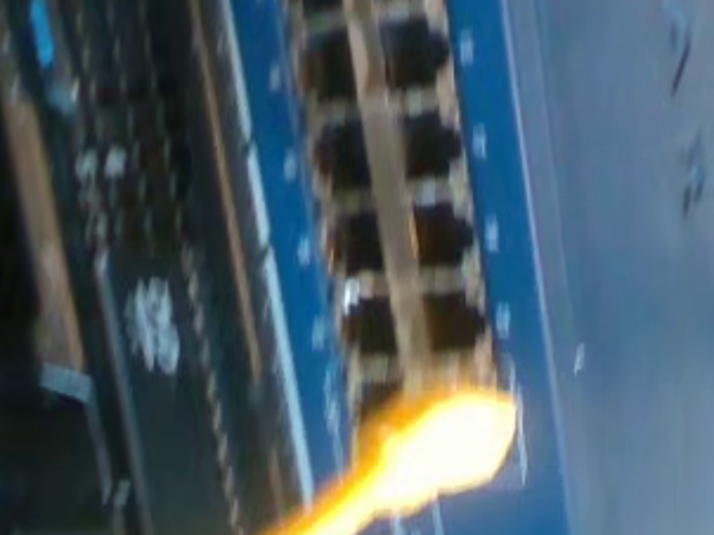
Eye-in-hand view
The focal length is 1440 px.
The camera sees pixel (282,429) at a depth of 0.230 meters.
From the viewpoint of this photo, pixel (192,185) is 0.221 meters away.
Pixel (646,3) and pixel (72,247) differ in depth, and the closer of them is pixel (72,247).
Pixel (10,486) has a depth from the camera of 0.246 meters.
